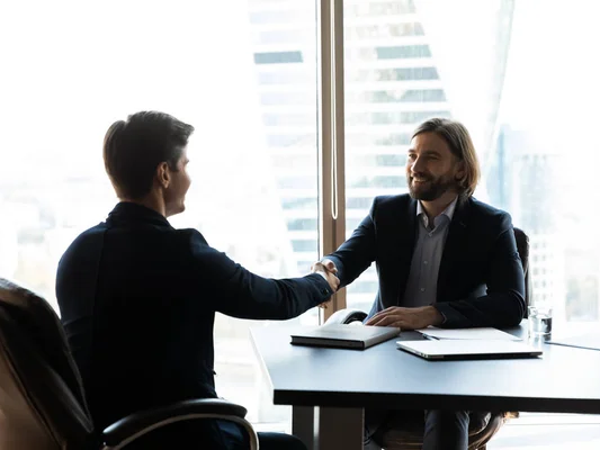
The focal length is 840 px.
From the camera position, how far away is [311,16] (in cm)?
375

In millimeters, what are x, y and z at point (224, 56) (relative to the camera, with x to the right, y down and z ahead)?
(-331, -740, 3708)

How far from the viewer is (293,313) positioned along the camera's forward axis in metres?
2.12

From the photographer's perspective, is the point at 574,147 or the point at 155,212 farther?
the point at 574,147

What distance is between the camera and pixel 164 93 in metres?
3.69

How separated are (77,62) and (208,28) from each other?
1.92 feet

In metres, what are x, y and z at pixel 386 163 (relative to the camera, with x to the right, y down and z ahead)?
(0.39, -0.28, 3.84)

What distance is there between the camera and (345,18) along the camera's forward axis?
3.76 meters

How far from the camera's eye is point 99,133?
12.0 feet

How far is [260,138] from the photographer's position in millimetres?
3764

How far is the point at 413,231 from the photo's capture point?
286 centimetres

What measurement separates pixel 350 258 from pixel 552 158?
1474mm

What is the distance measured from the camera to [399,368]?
1.73m

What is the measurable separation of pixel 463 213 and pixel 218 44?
4.87ft

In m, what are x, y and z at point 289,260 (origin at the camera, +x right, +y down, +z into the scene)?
(-0.05, 0.16, 3.84)

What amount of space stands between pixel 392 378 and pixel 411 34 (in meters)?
2.47

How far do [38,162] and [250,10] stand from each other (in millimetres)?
1134

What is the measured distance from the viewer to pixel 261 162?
12.4ft

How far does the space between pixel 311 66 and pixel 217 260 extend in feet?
6.78

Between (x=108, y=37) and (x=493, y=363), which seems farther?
(x=108, y=37)

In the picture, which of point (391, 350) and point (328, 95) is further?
point (328, 95)
